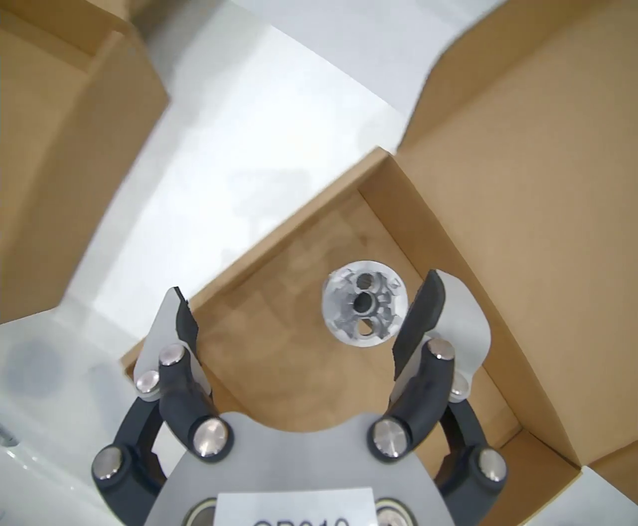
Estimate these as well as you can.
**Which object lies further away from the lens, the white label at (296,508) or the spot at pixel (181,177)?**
the spot at pixel (181,177)

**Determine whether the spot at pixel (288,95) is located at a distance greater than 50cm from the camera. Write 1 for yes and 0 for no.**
0

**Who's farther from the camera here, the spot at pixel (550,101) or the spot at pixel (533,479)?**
the spot at pixel (533,479)

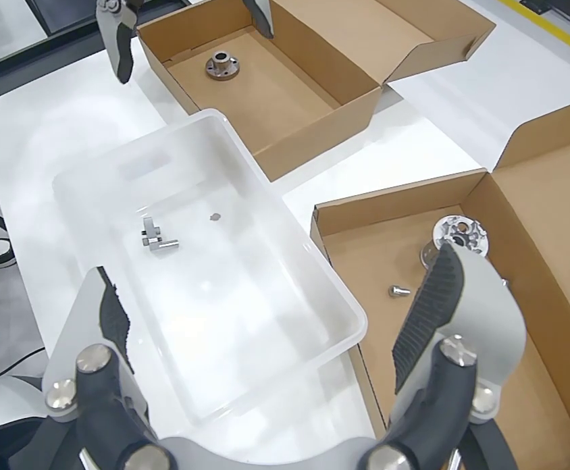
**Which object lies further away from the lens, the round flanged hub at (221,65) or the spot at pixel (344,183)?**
the round flanged hub at (221,65)

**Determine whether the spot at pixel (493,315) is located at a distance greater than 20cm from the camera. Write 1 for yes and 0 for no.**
0

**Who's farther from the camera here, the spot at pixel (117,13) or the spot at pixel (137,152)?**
the spot at pixel (137,152)

